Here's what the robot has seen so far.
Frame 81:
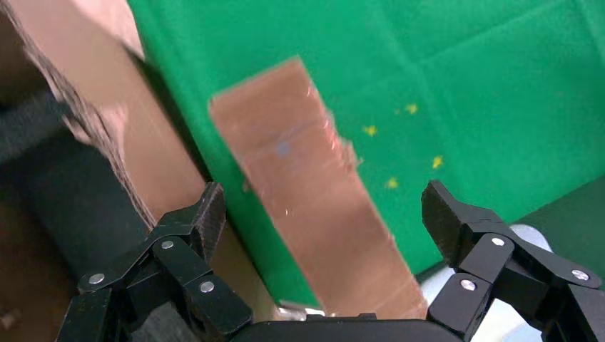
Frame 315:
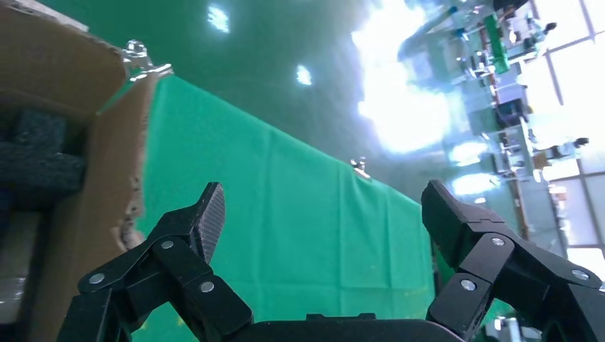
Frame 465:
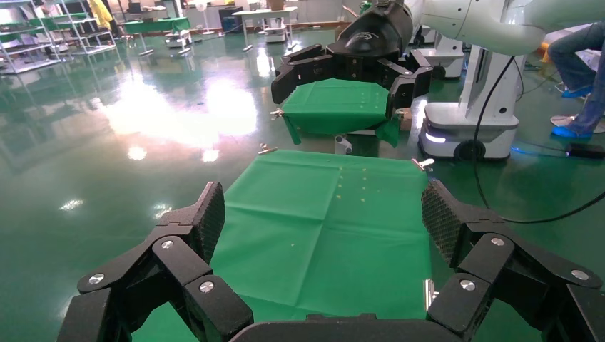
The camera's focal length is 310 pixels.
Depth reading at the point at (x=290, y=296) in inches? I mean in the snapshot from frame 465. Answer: Somewhere near 26.2 inches.
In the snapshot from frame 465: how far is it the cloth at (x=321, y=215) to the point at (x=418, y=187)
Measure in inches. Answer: Straight line: 13.3 inches.
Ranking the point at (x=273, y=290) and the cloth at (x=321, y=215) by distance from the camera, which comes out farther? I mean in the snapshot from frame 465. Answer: I'd go with the cloth at (x=321, y=215).
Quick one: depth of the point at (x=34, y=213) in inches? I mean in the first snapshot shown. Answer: Roughly 14.6 inches.
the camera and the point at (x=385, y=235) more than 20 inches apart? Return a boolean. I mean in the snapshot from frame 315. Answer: true
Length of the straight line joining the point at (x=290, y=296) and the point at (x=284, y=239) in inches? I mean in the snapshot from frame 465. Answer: 6.8 inches or so.
